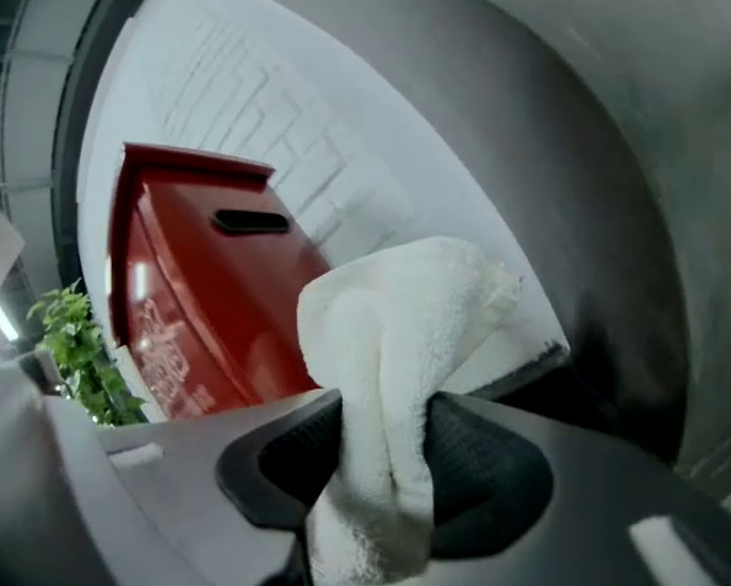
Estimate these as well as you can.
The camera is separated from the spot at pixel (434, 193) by 247 millimeters.
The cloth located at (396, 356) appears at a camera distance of 90 millimeters.
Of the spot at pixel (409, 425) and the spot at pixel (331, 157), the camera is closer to the spot at pixel (409, 425).
